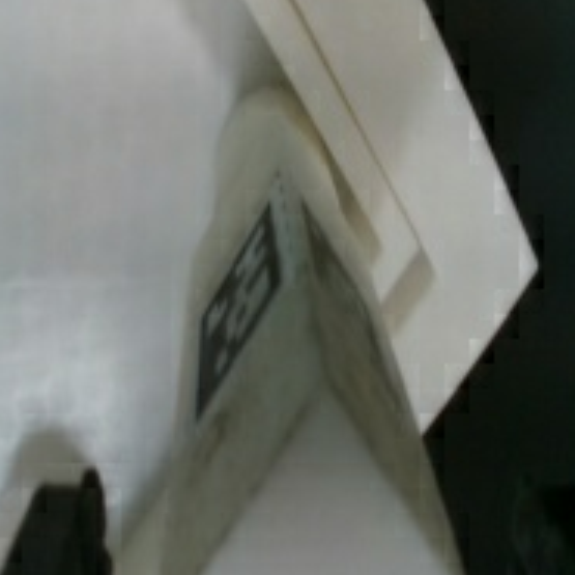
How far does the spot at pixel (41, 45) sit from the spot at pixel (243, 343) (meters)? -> 0.09 m
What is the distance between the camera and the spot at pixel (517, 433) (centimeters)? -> 18 cm
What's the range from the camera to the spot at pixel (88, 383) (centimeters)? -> 15 cm
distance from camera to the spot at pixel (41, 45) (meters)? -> 0.13 m
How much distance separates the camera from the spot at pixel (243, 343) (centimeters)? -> 8 cm
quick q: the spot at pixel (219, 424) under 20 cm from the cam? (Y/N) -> Y
